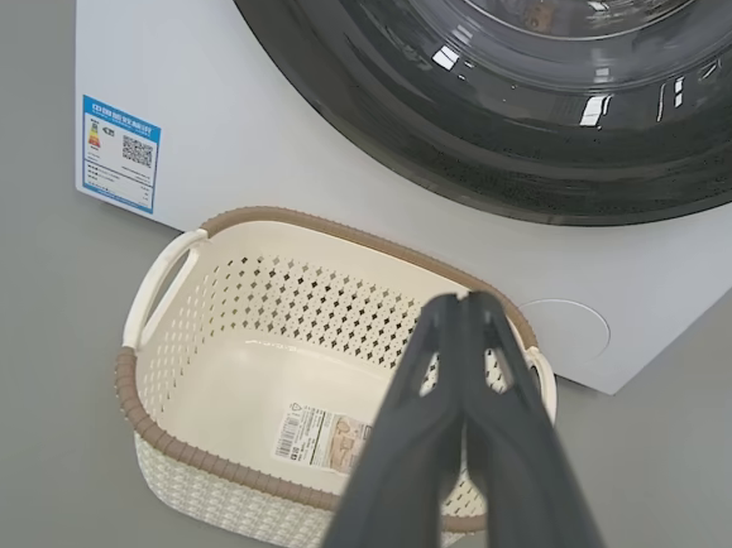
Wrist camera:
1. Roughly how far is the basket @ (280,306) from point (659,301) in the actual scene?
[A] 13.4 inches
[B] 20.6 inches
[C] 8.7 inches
[A] 13.4 inches
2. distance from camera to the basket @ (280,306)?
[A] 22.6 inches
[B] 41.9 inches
[A] 22.6 inches
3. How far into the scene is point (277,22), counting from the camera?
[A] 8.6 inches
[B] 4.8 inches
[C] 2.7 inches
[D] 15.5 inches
[D] 15.5 inches
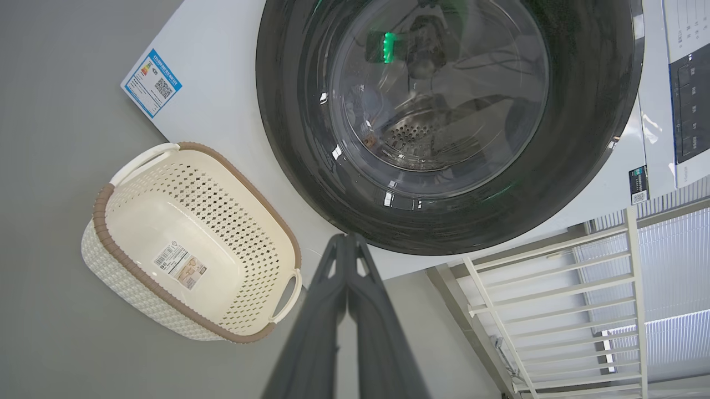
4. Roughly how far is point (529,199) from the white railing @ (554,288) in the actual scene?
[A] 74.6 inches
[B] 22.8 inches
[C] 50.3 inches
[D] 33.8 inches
[C] 50.3 inches
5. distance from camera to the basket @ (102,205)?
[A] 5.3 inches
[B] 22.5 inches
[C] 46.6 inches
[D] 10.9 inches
[D] 10.9 inches
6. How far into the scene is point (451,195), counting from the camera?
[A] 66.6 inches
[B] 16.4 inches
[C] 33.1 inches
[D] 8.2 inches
[B] 16.4 inches
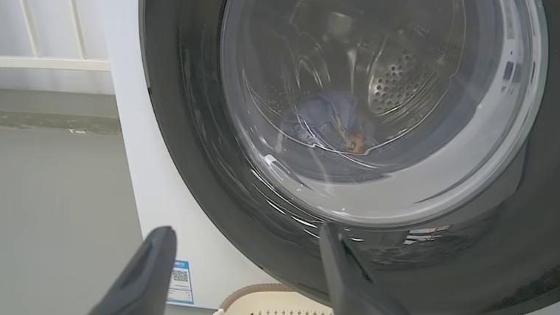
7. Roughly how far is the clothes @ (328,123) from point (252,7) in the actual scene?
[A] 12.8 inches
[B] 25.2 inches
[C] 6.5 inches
[C] 6.5 inches
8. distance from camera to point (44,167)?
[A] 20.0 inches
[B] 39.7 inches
[B] 39.7 inches
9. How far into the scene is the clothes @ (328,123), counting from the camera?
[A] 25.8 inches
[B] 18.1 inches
[B] 18.1 inches
